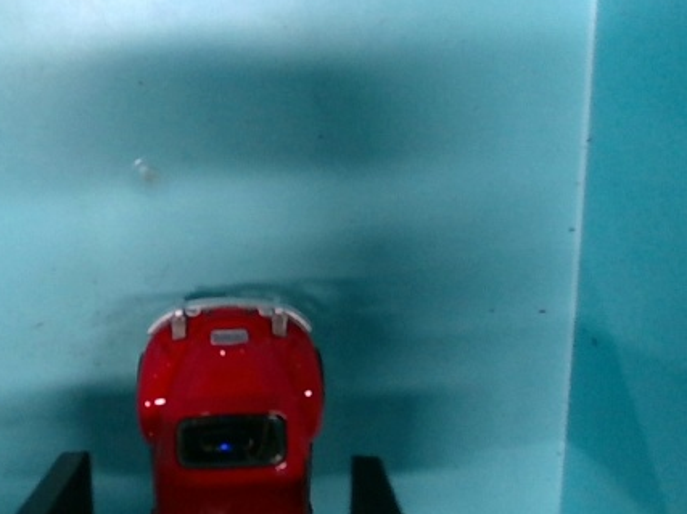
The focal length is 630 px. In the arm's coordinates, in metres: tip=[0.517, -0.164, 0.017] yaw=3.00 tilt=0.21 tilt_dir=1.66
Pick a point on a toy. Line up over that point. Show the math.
Toy: at (230, 490)
Spot straight below the gripper: (225, 485)
Error right in the picture ~ 0.001 m
Error up in the picture ~ 0.012 m
Picture right, in the arm's axes = (cos(yaw), sin(yaw)) = (cos(3.00), sin(3.00)) = (-0.990, 0.141)
Picture up, in the arm's axes = (-sin(yaw), cos(yaw)) = (-0.141, -0.990)
Move = error right * picture right + error up * picture up = 0.001 * (-0.990, 0.141) + 0.012 * (-0.141, -0.990) = (-0.003, -0.012) m
Target = tip + move = (0.517, -0.164) + (-0.003, -0.012) = (0.514, -0.176) m
Distance to move = sqrt((-0.003)**2 + (-0.012)**2) = 0.012 m
Already lined up (within 0.02 m)? 0.012 < 0.02, so yes
